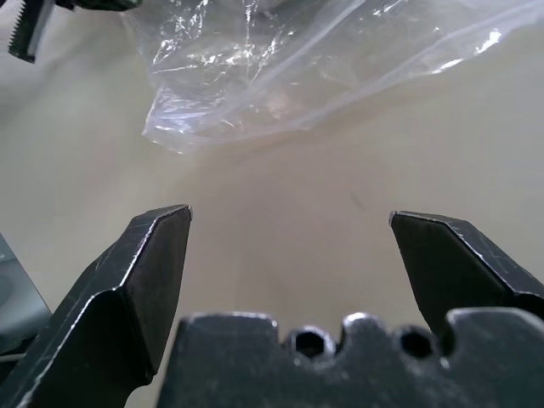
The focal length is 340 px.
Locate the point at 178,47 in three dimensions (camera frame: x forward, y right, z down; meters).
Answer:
(0.191, -0.051, -0.090)

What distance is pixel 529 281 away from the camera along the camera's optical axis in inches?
2.35

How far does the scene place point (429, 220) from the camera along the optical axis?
0.081 meters

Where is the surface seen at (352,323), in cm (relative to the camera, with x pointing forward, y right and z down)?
(5.8, 1.5, 2.1)

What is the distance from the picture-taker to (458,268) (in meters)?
0.071

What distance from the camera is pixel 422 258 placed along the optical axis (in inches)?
3.39

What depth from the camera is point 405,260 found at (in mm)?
96

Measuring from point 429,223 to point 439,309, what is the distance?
21mm

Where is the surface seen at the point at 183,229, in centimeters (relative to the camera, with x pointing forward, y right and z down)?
(9.4, -2.4, 0.7)

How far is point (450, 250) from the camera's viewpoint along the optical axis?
0.240 feet

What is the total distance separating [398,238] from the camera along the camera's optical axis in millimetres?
98

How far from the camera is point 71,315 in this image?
0.175 ft

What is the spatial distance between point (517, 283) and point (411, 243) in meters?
0.032

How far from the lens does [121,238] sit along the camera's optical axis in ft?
0.226
